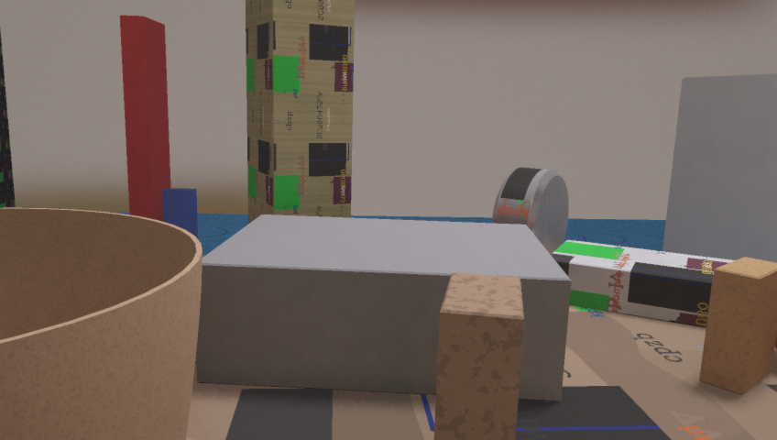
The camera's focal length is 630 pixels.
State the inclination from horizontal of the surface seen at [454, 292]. around 0°
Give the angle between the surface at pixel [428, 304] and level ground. around 90°
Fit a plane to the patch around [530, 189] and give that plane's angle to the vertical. around 45°
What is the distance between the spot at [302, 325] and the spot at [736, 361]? around 212 millimetres
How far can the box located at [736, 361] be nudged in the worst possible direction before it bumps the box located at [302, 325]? around 77 millimetres
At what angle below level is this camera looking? around 11°
